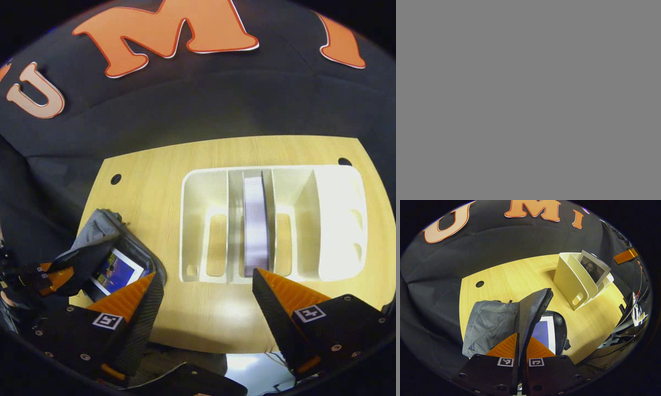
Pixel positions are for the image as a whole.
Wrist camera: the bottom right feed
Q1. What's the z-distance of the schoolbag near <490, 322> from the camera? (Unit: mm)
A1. That's 297 mm.

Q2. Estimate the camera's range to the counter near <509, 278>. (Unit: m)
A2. Somewhere near 0.469 m.

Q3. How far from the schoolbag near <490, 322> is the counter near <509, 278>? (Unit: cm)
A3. About 29.0 cm apart.

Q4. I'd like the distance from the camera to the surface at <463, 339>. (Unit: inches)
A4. 9.9 in or so.

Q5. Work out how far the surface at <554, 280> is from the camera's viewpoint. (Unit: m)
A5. Estimated at 0.462 m.

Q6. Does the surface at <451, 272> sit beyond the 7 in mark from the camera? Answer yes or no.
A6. yes

